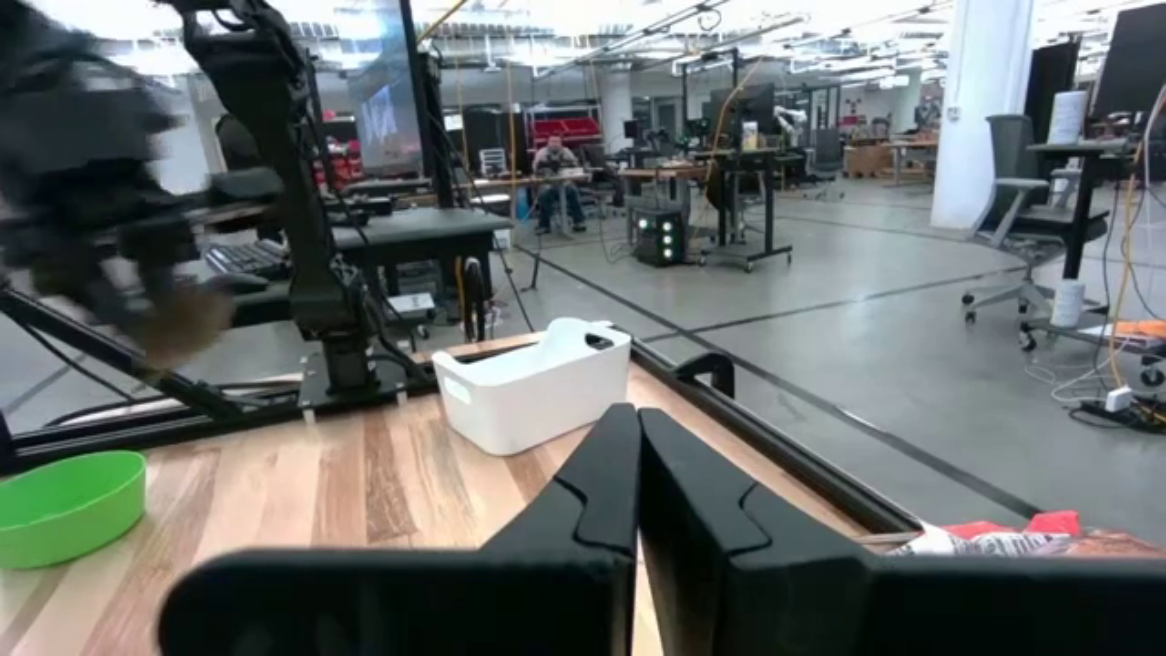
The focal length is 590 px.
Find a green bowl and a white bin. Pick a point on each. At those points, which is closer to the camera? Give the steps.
Green bowl: at (42, 531), depth ≈ 45.2 cm
White bin: at (520, 398), depth ≈ 57.2 cm
Depths: 45.2 < 57.2
Answer: green bowl
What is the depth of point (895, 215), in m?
6.270
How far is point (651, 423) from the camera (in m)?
0.094
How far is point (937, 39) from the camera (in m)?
5.585
